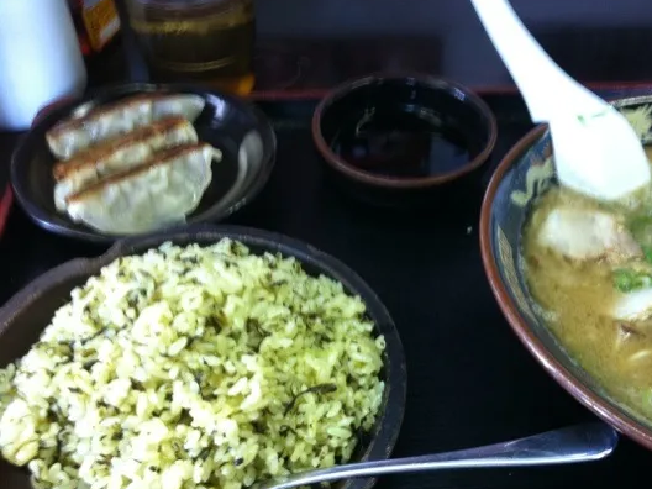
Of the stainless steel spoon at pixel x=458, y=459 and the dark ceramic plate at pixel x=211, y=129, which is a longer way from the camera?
The dark ceramic plate

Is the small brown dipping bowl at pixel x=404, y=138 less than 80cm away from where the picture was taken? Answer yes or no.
Yes

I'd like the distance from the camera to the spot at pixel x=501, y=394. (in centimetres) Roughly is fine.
46cm

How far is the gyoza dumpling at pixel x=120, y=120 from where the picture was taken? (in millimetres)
526mm

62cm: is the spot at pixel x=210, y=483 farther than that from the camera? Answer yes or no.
No

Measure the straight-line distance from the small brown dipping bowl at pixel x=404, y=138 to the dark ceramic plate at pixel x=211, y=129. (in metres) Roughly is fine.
0.10m

